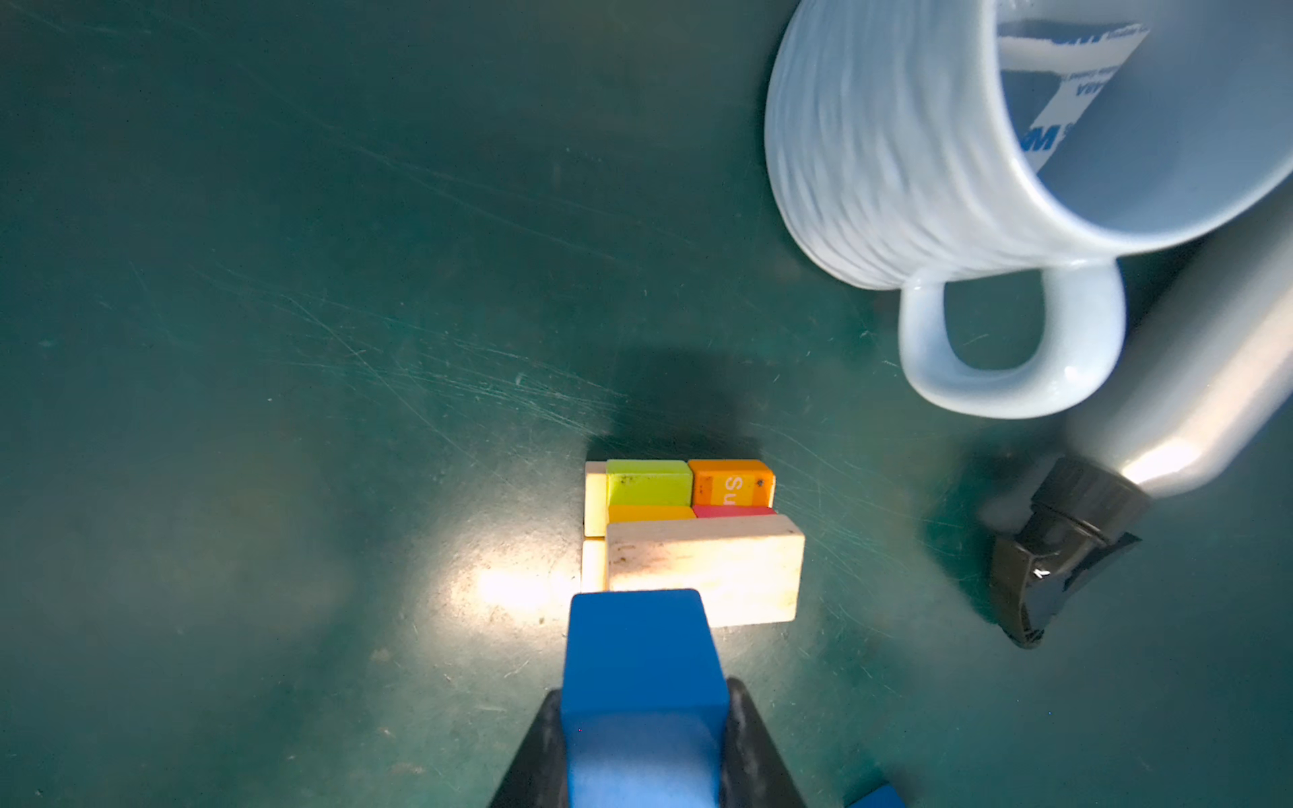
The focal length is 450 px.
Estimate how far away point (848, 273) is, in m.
0.155
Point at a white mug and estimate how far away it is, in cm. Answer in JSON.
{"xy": [913, 200], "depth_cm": 10.5}
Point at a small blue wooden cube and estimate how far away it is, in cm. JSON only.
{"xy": [644, 691], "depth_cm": 8.3}
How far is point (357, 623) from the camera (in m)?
0.192
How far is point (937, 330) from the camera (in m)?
0.154
